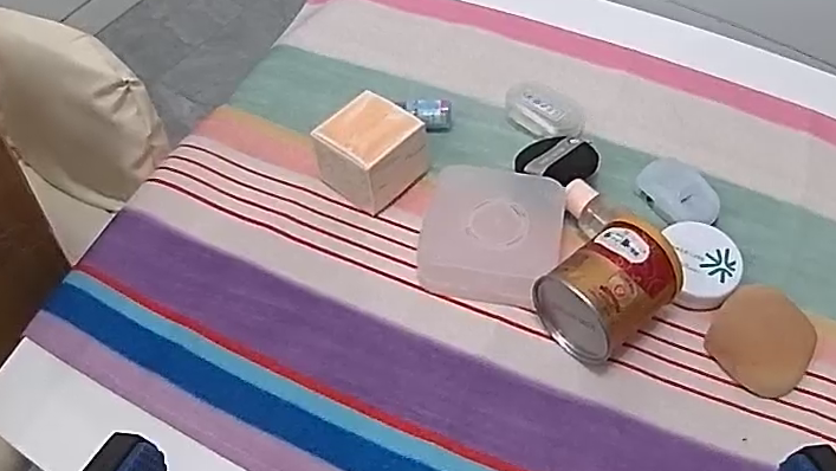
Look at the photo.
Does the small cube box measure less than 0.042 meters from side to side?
No

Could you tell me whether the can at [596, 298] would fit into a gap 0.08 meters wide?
Yes

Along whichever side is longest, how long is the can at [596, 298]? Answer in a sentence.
It measures roughly 0.080 meters.

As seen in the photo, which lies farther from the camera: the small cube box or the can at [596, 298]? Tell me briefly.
Looks like the small cube box.

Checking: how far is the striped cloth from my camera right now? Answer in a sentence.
Its depth is about 0.400 meters.

